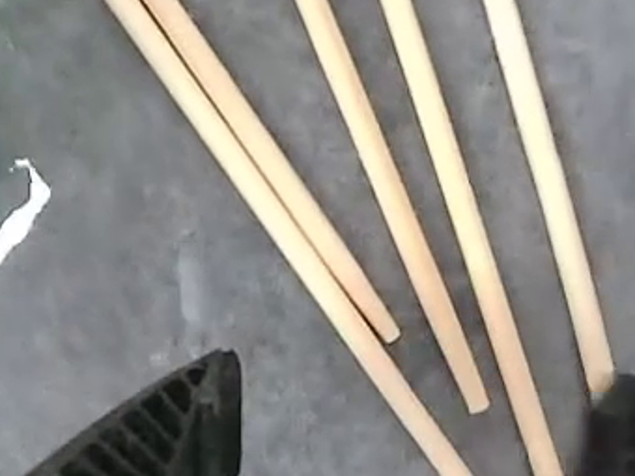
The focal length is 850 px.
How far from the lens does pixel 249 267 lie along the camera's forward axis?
0.566ft

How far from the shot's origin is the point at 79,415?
0.572 ft

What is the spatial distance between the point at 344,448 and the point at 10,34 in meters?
0.108

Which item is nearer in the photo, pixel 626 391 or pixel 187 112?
pixel 626 391

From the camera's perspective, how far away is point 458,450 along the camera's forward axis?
17.8 centimetres

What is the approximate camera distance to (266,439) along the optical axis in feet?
0.579

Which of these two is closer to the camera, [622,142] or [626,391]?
[626,391]

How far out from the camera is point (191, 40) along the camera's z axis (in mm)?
167

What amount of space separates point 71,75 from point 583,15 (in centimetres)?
10.2

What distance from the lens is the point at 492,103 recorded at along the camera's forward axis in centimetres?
17.1

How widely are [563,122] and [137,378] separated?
101 mm

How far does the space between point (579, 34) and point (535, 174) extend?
29 millimetres

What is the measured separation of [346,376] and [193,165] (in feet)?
0.176

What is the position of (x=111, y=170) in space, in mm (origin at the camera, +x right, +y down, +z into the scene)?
(-42, -14, 169)

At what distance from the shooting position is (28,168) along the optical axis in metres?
0.169

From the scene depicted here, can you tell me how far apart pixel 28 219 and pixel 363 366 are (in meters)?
0.075

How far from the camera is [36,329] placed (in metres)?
0.172

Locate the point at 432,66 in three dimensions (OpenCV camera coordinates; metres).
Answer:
(0.023, -0.034, 0.170)

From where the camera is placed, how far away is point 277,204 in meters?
0.171

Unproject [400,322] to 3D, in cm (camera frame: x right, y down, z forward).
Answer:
(1.7, 1.7, 17.5)
